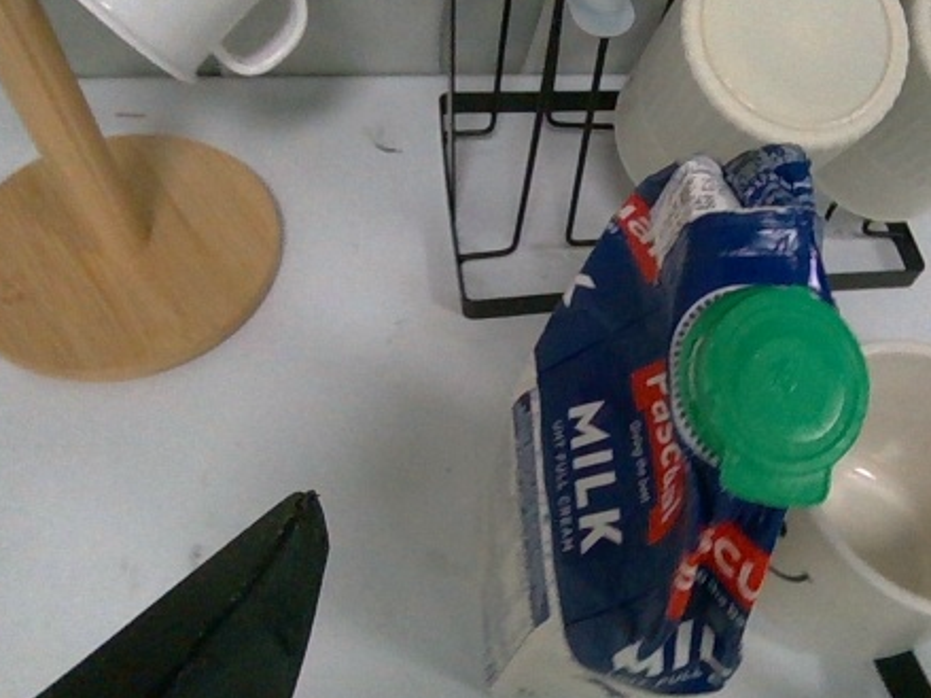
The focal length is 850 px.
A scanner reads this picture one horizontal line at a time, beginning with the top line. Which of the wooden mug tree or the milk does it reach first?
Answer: the wooden mug tree
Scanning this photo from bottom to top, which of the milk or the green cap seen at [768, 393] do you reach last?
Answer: the green cap
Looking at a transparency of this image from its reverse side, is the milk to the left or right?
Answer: left
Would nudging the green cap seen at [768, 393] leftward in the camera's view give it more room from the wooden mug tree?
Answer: no
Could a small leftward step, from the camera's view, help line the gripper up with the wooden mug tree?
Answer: yes
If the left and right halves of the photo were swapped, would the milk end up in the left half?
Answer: yes
